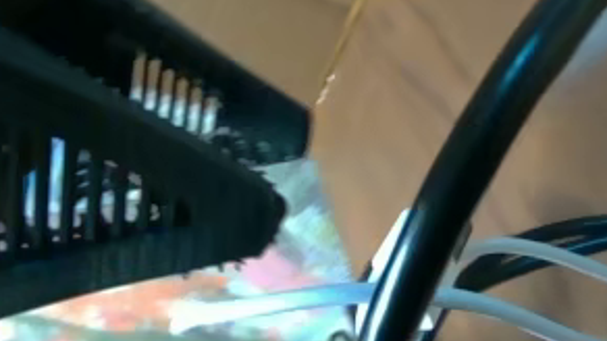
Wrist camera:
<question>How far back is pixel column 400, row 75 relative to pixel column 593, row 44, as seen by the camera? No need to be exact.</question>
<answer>265 millimeters</answer>
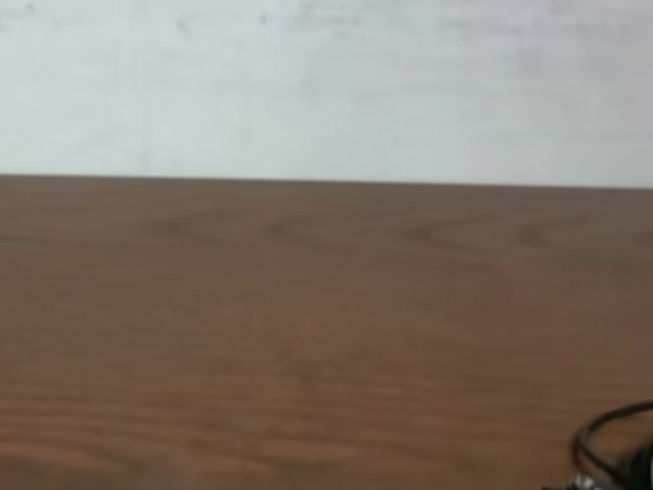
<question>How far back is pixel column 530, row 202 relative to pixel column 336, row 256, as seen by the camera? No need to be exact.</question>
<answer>119 millimeters</answer>
